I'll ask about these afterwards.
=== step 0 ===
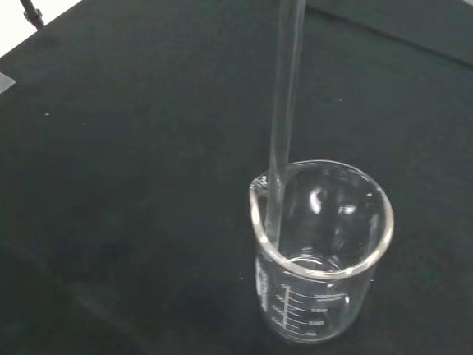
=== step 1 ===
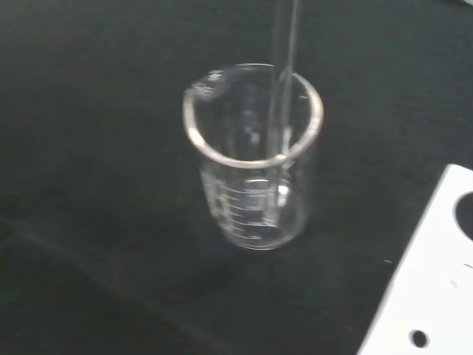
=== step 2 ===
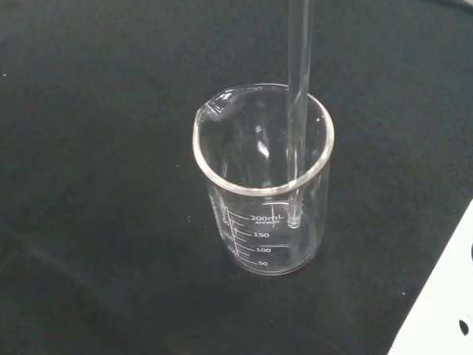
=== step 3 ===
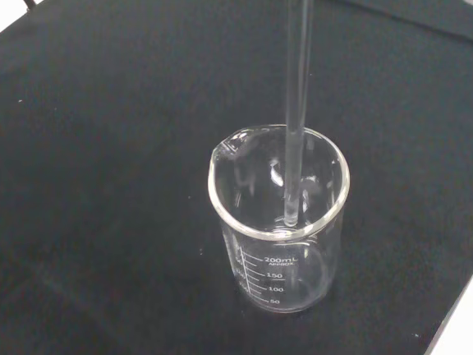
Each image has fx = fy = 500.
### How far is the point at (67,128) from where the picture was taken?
41 cm

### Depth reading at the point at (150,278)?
32 cm

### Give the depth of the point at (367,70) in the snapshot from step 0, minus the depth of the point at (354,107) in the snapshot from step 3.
6 cm

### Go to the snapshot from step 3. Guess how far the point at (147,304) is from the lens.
31 cm

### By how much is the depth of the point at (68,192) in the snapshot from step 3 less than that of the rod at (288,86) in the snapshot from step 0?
8 cm

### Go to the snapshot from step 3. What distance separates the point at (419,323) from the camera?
29 cm

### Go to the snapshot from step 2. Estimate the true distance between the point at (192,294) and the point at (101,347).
6 cm

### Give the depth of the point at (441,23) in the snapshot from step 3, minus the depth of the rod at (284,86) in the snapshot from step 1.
18 cm

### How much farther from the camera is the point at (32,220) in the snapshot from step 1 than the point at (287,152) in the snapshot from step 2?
6 cm

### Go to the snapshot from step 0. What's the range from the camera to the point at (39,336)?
31 cm

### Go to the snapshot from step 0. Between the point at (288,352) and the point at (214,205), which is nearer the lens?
The point at (288,352)

